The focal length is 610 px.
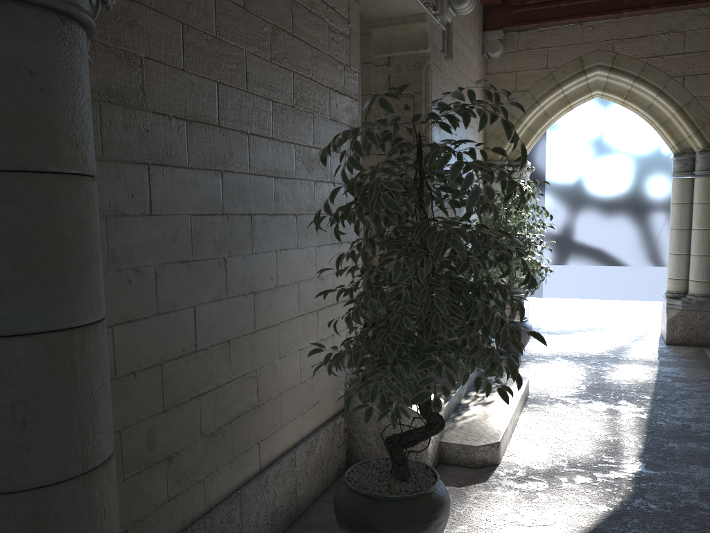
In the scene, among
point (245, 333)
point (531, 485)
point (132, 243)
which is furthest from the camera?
point (531, 485)

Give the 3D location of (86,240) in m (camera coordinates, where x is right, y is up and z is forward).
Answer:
(-0.42, 0.08, 0.95)

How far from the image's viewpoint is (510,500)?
2632mm

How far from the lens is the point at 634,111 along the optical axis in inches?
226

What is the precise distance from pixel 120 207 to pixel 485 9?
5.23m

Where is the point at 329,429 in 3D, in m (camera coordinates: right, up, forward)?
(-0.11, -0.60, 2.76)

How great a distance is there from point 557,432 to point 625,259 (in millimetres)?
4688

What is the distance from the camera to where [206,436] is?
1927mm

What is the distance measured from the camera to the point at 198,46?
182cm

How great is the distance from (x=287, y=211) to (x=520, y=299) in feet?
3.06

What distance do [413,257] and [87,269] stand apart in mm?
984

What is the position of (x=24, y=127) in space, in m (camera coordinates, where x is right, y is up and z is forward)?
(-0.46, 0.23, 0.86)

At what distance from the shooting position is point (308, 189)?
2522mm

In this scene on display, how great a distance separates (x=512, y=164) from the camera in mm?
6128

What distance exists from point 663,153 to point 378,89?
175 inches

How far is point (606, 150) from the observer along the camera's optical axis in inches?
290

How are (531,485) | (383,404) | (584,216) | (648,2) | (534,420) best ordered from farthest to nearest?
(584,216)
(648,2)
(534,420)
(531,485)
(383,404)

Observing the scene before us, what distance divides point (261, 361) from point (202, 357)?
0.35 meters

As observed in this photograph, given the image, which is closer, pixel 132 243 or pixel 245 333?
pixel 132 243

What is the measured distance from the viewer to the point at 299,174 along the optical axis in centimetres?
244

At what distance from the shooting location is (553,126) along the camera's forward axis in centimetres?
756

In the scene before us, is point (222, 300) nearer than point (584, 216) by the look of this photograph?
Yes

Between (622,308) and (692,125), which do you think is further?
(622,308)
